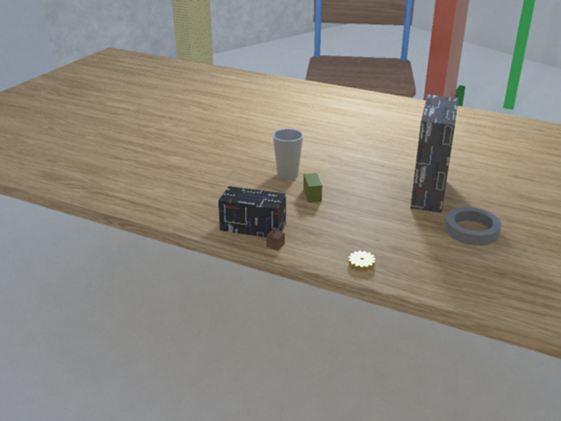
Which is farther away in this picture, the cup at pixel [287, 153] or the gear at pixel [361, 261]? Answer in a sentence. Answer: The more distant is the cup.
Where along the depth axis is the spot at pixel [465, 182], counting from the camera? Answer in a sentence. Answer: It's roughly 1.45 meters from the lens.
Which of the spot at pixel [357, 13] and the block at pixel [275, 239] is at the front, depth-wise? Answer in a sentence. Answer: The block at pixel [275, 239] is closest.
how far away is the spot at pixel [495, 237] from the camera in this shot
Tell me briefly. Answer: Somewhere near 1.24 meters.
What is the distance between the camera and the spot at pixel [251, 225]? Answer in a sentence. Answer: I'd estimate 1.25 meters.
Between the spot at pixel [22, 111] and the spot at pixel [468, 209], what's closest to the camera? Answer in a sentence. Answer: The spot at pixel [468, 209] is in front.
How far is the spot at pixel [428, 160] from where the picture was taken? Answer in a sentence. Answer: That's 1.29 meters.
